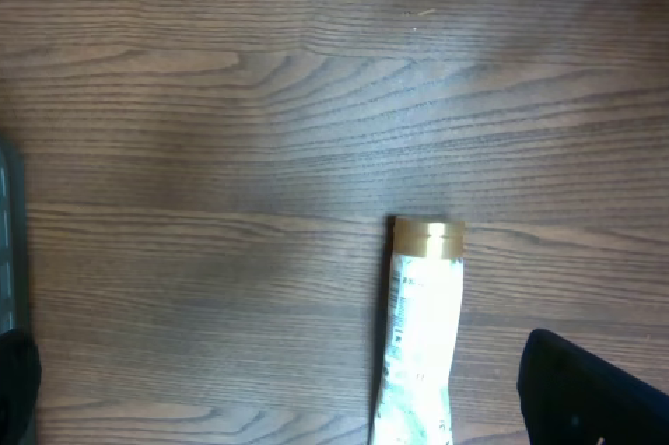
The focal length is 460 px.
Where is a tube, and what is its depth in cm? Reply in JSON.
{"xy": [412, 421], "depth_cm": 32.4}
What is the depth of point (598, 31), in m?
0.34
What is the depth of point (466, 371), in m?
0.37
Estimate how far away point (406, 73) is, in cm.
35.0
